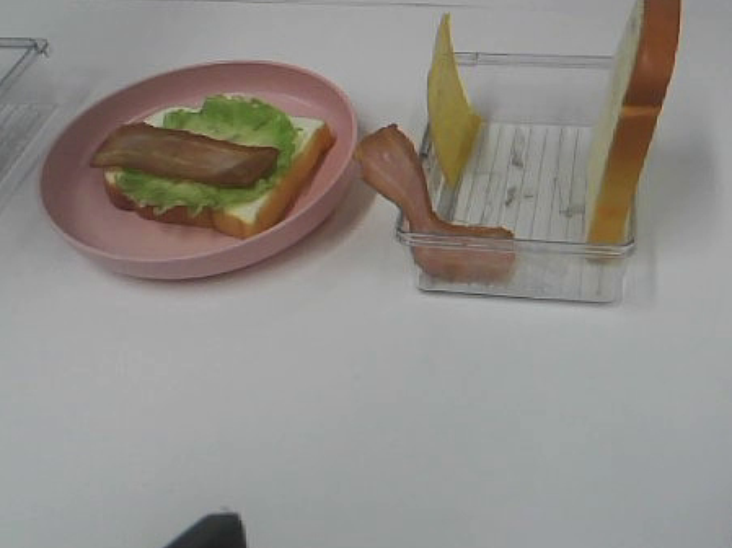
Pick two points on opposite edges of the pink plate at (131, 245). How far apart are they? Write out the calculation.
Real size: about 19.8 cm
Edge pixels: (46, 209), (356, 132)
Apparent size = sqrt((356 - 46)^2 + (209 - 132)^2) = 319 px
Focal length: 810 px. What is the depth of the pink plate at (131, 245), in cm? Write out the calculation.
Distance from the camera = focal length * real size / apparent size = 810 * 19.8 / 319 = 50.3 cm
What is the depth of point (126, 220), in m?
0.525
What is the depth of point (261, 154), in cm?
51.9
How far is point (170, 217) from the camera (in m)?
0.512
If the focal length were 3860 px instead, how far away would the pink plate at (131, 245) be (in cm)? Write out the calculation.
Distance from the camera = focal length * real size / apparent size = 3860 * 19.8 / 319 = 239.6 cm
